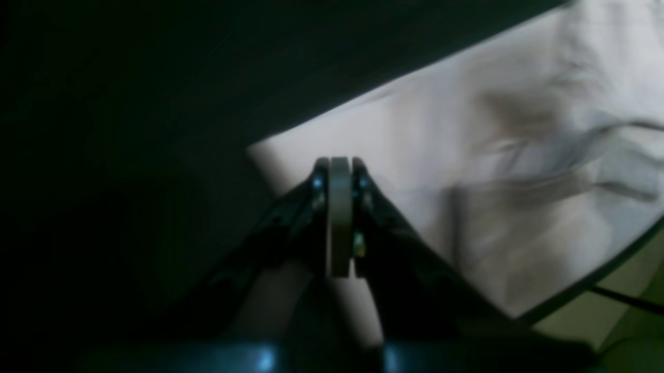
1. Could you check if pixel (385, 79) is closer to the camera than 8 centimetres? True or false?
false
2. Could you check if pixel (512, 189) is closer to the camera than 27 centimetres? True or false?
true
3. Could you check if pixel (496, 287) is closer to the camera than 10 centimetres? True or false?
false
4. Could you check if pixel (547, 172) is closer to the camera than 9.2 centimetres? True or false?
false
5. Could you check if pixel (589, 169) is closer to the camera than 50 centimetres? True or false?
true
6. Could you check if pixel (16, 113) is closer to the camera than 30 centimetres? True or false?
true
